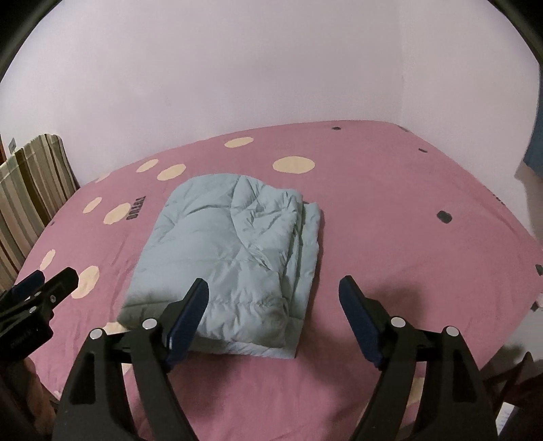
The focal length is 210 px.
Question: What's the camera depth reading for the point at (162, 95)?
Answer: 57.6 cm

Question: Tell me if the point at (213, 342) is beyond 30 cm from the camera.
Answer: no

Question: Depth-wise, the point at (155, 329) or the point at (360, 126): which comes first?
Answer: the point at (155, 329)

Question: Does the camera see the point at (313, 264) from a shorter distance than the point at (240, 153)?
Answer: yes

